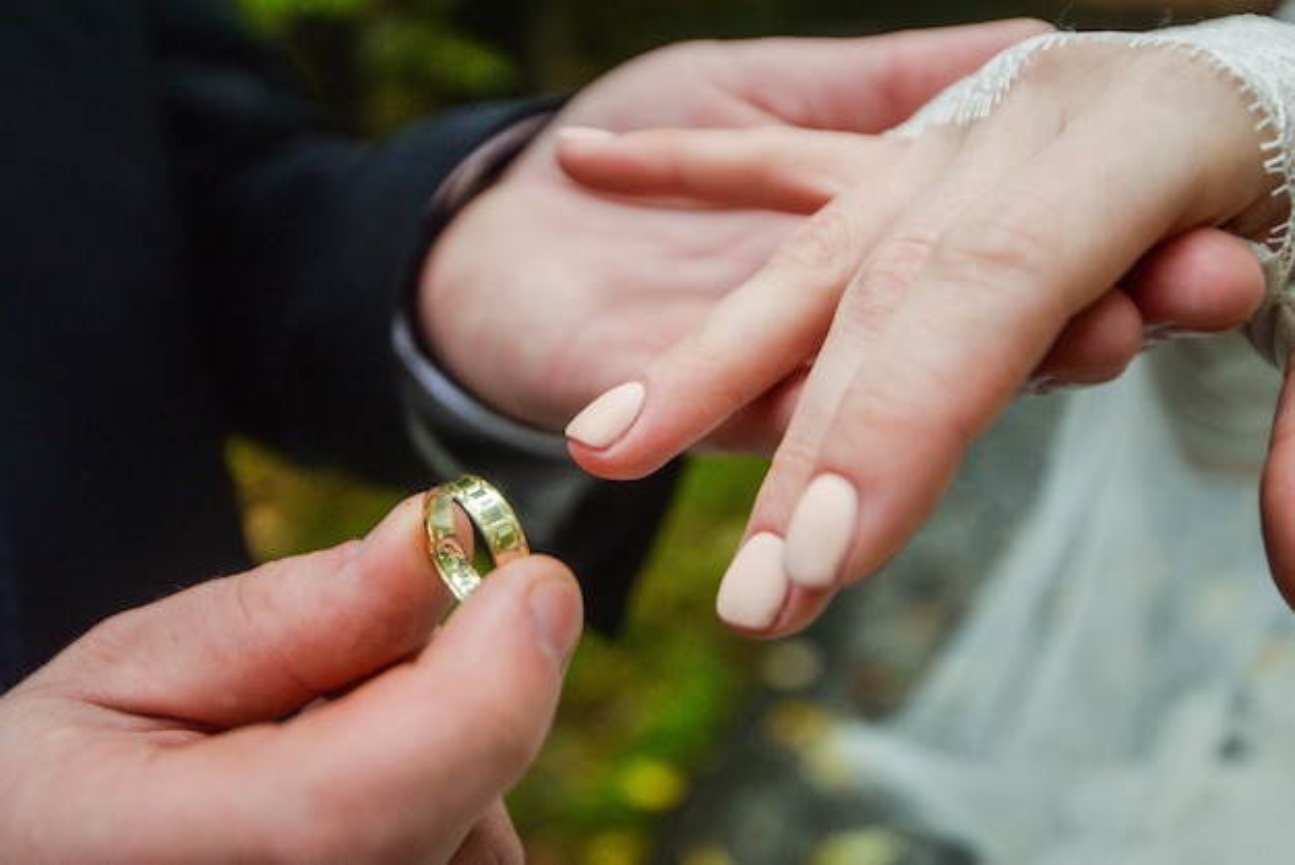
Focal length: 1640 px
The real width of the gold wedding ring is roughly 1.9 cm.
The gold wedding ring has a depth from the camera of 25.0 cm.
